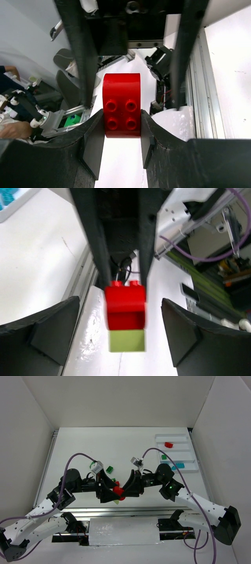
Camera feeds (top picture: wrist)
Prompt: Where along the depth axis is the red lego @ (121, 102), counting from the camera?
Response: 12.8 cm

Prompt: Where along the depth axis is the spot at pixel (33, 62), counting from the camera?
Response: 246.6 cm

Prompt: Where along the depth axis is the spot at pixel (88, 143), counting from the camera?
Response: 8.6 cm

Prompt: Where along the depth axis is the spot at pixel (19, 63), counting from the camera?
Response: 243.4 cm

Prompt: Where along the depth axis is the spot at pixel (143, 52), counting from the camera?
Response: 45.4 cm

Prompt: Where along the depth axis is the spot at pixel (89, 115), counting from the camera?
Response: 78.0 cm

